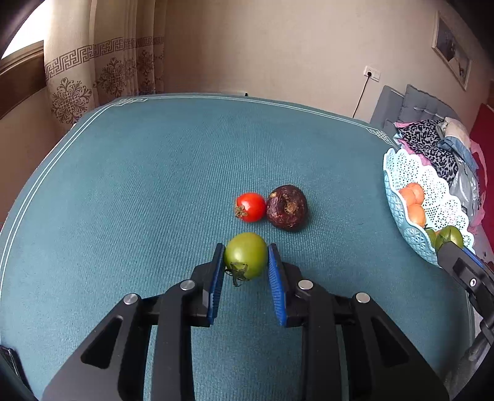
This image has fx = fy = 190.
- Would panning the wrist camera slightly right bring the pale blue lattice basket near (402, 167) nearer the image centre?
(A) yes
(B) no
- (A) yes
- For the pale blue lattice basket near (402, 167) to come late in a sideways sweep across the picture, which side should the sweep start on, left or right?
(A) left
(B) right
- (A) left
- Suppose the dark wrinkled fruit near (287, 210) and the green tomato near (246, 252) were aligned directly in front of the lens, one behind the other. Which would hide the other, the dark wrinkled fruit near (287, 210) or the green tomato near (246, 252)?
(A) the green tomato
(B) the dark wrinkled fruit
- (A) the green tomato
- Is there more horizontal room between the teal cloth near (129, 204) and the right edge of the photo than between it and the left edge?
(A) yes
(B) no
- (A) yes
